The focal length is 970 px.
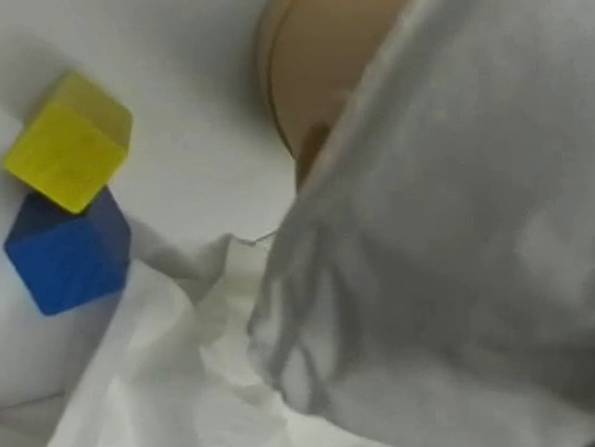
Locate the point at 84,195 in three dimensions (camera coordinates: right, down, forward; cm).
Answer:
(-6.9, -0.8, 34.9)

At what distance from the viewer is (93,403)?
0.382 m

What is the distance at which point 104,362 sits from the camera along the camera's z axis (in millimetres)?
378

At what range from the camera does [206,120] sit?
40.5 centimetres

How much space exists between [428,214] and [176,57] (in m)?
0.245

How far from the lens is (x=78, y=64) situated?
393 millimetres

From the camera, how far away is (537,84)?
0.523 feet

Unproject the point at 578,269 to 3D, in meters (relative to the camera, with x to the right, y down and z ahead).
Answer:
(0.046, 0.007, 0.155)

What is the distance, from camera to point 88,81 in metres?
0.391

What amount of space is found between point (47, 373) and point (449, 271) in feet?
0.983

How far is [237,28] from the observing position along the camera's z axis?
1.297 ft

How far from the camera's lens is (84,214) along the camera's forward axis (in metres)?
0.356

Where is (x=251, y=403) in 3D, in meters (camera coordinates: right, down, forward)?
(-0.018, 0.070, 0.384)

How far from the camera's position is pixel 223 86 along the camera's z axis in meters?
0.402
